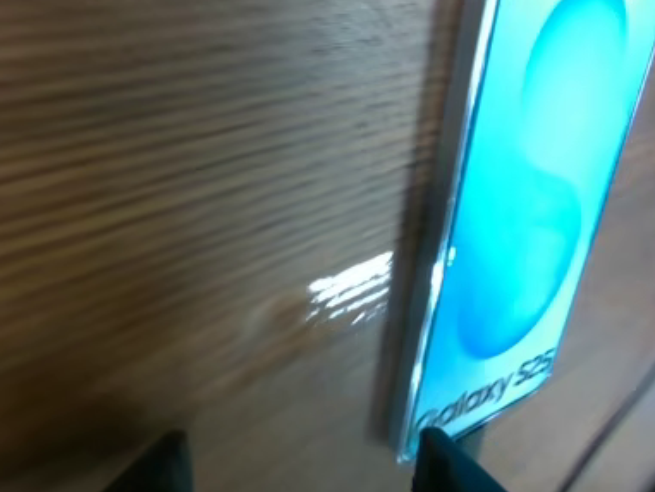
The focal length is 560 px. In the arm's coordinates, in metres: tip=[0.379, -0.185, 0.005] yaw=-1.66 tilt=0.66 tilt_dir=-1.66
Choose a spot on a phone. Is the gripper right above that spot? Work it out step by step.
Phone: at (568, 7)
Spot straight below the gripper: (240, 398)
Gap right in the picture ~ 0.071 m
Gap up in the picture ~ 0.070 m
Picture right, in the arm's axes = (cos(yaw), sin(yaw)) = (cos(-1.66), sin(-1.66)) = (-0.089, -0.996)
Picture up, in the arm's axes = (-sin(yaw), cos(yaw)) = (0.996, -0.089)
Move = gap right * picture right + gap up * picture up = 0.071 * (-0.089, -0.996) + 0.070 * (0.996, -0.089) = (0.063, -0.077) m
New position = tip + move = (0.379, -0.185) + (0.063, -0.077) = (0.442, -0.262) m
Length of the move = sqrt(0.063**2 + (-0.077)**2) = 0.099 m
Lined up (within 0.02 m)? 0.099 >= 0.02, so no
